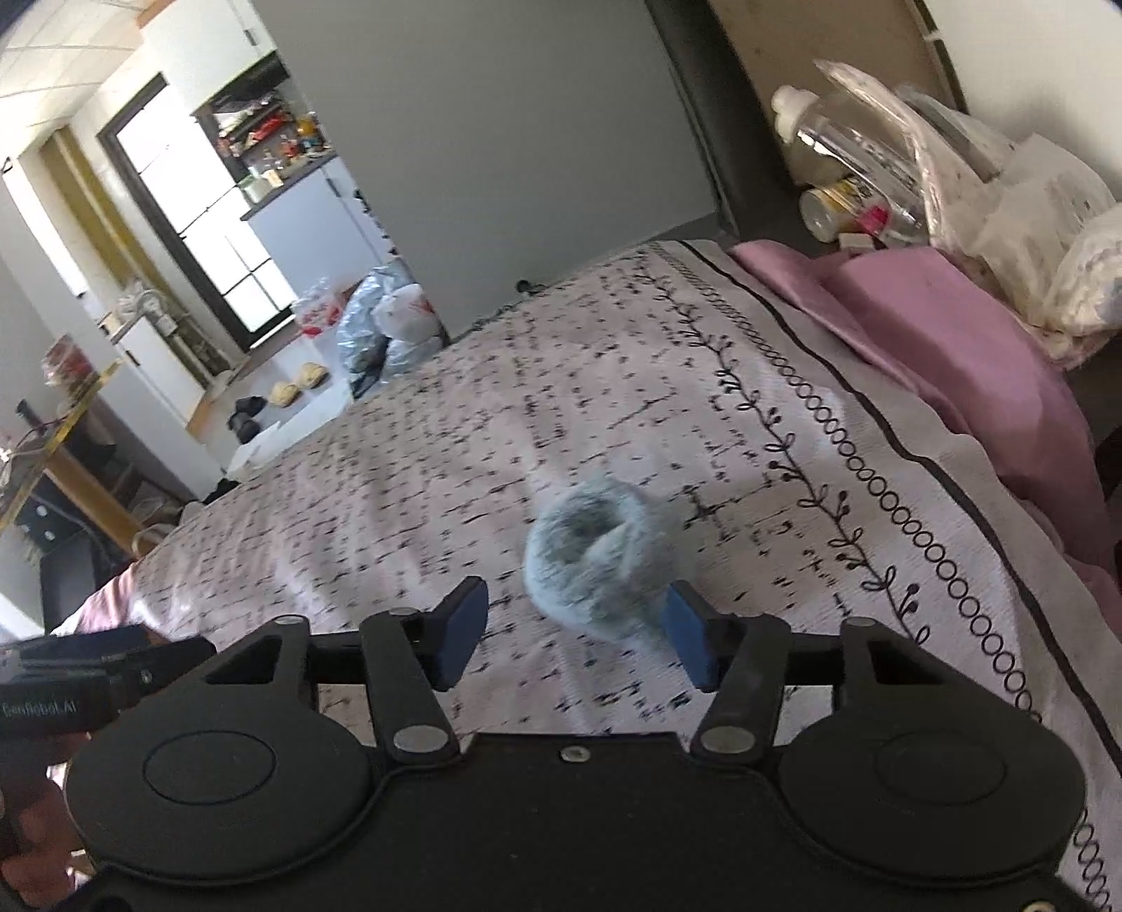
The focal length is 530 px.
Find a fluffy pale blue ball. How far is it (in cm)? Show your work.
Location: (605, 555)
Opposite edges: (575, 630), (637, 488)
Apparent size = √((637 − 575)² + (630 − 488)²) = 155 px
Actual size ≈ 7.5 cm
Depth = focal length × actual size / apparent size = 530 × 7.5 / 155 = 25.6 cm
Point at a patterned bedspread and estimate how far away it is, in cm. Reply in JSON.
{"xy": [824, 495], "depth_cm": 27.0}
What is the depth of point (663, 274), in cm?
48.7
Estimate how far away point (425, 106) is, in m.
1.101
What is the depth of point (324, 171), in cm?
205.5
